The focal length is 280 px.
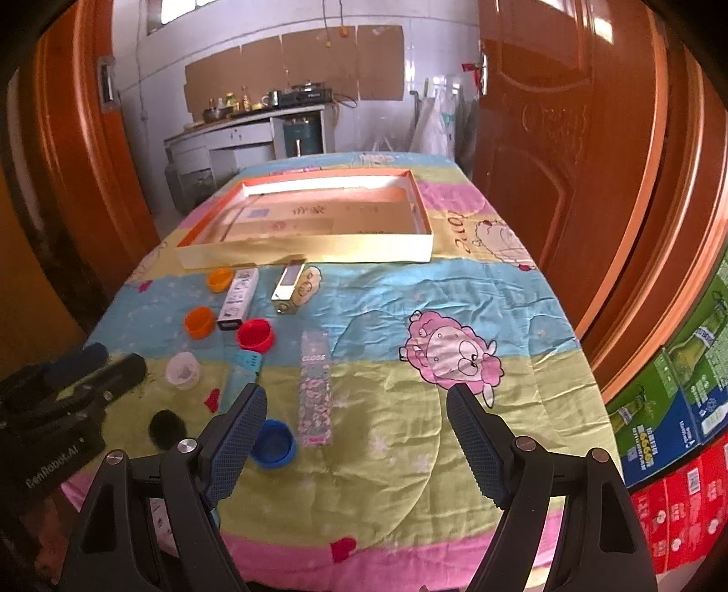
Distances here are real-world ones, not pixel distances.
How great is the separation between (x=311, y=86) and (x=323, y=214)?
62.55 inches

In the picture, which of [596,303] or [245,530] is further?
[596,303]

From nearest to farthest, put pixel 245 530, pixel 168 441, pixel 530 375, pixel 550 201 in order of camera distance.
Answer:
pixel 245 530 < pixel 168 441 < pixel 530 375 < pixel 550 201

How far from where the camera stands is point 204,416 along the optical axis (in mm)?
172

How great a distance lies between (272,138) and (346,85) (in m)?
0.74

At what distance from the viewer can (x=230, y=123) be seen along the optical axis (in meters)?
1.34

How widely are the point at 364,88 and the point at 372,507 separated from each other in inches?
90.07

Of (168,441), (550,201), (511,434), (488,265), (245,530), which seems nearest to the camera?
(511,434)

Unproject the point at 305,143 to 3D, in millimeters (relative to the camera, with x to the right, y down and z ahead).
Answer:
(-348, -1107, 1590)

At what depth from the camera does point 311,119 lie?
1477 millimetres

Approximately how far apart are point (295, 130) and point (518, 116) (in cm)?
142.6

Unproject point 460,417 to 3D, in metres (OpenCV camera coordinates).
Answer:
(0.038, 0.040, 0.096)

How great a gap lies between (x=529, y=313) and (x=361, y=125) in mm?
2110

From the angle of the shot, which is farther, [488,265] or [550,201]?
[550,201]

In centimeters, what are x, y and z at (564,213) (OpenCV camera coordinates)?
(47.3, -22.6, 48.9)

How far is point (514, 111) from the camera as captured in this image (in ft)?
1.94

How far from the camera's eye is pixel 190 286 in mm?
277

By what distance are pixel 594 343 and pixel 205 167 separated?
225.9cm

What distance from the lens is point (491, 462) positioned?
0.07 meters

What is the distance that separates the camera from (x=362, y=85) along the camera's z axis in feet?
5.18

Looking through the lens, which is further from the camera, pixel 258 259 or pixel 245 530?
pixel 258 259

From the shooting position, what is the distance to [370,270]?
0.903 feet

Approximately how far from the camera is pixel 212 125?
4.439ft
